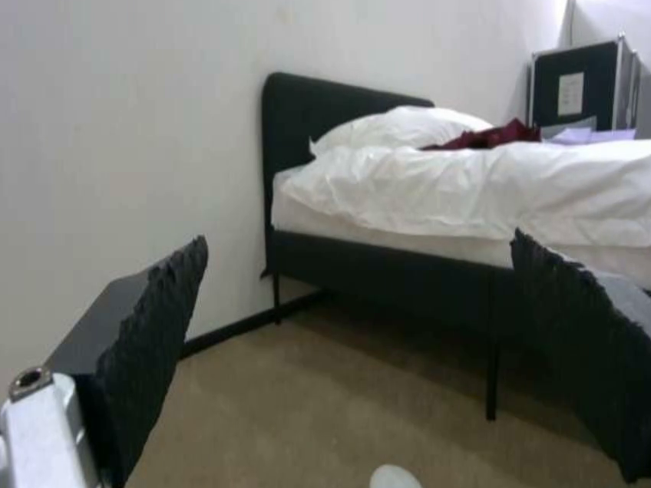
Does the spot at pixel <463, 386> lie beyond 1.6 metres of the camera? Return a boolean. False
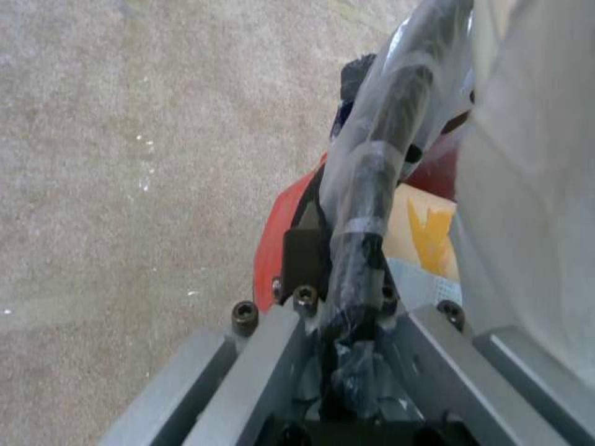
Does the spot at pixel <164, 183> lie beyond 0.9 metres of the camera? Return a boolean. False
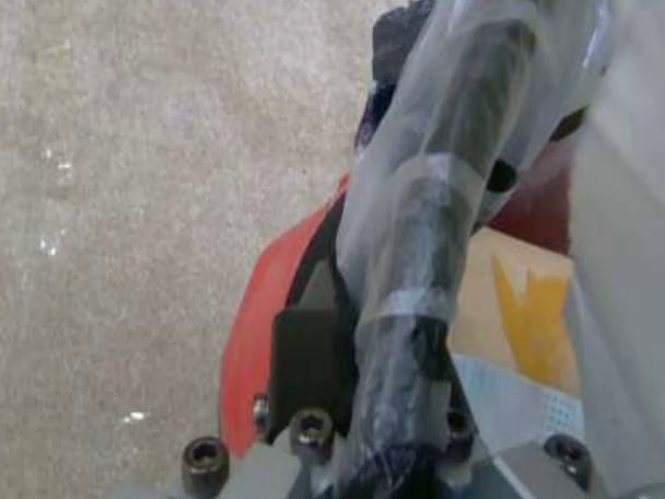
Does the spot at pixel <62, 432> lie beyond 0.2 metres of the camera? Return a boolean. True
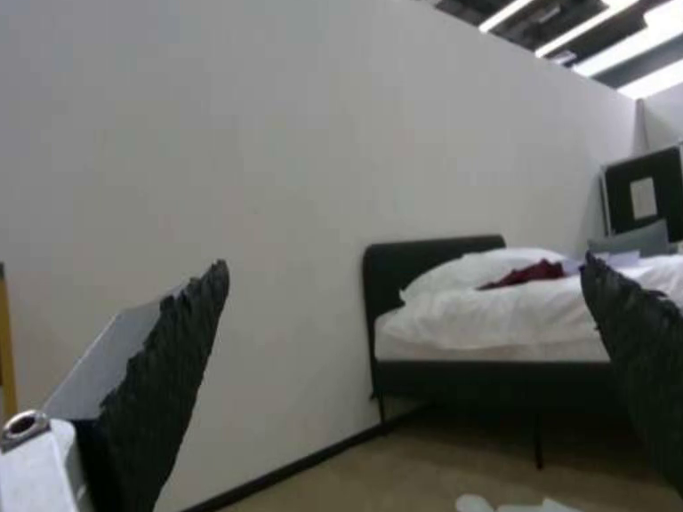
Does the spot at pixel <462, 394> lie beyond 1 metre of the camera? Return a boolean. True
